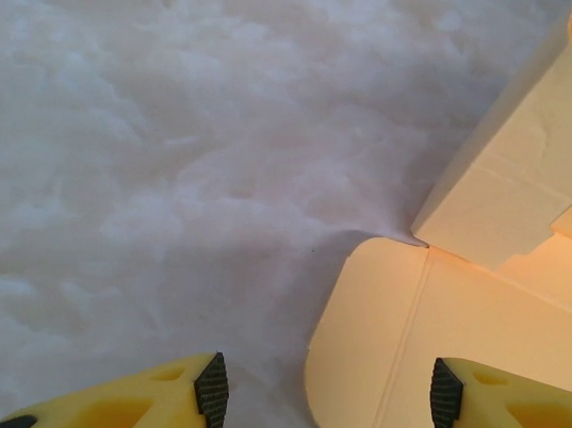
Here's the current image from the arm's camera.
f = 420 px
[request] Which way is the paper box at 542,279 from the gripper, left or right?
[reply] Hmm, right.
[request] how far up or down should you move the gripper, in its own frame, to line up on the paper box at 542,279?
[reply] The gripper should go 3.8 centimeters down.
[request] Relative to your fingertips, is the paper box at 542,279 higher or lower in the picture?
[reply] The paper box at 542,279 is higher in the picture.
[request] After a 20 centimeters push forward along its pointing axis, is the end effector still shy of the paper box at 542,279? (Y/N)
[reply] N
